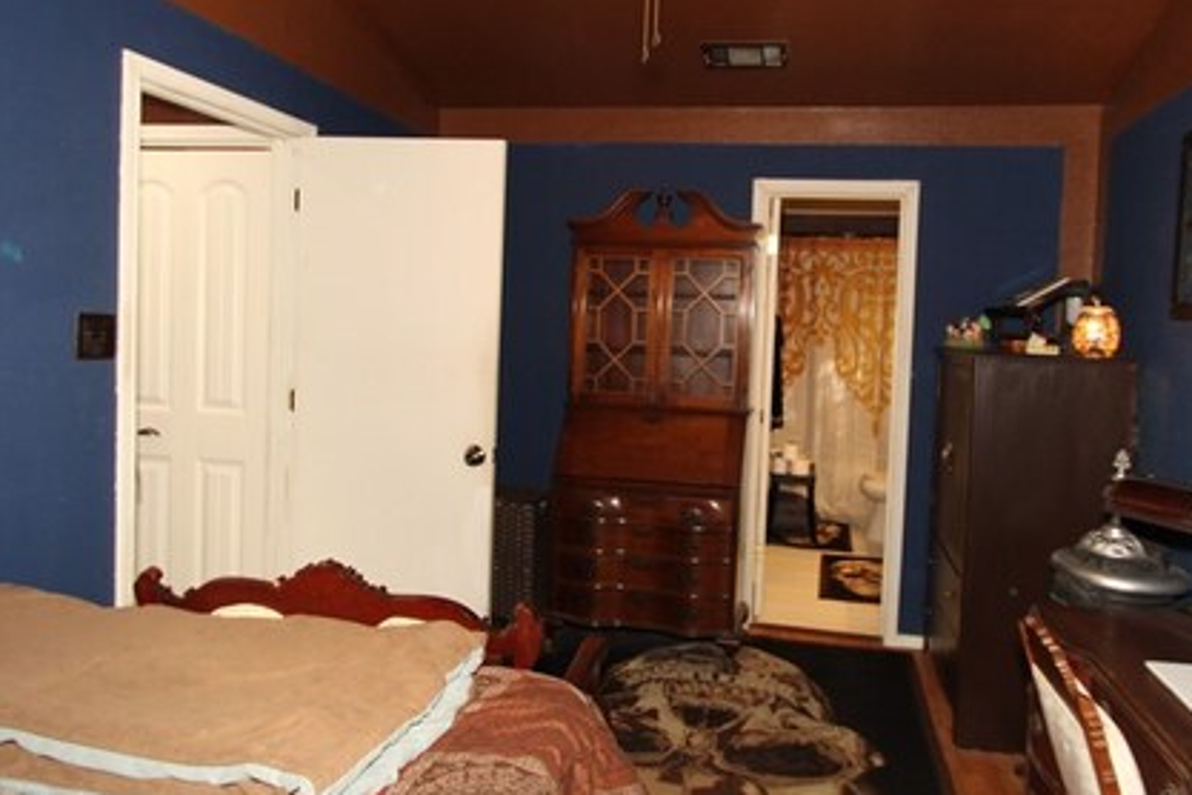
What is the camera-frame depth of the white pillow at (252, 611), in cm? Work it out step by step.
Opposite edges: (212, 611), (281, 614)
Real size across the line of sight ≈ 13.8 cm
Apparent size = sqrt((281 - 212)^2 + (614 - 611)^2) = 69 px
Focal length ≈ 800 px
Distance = focal length * real size / apparent size = 800 * 13.8 / 69 = 160.0 cm
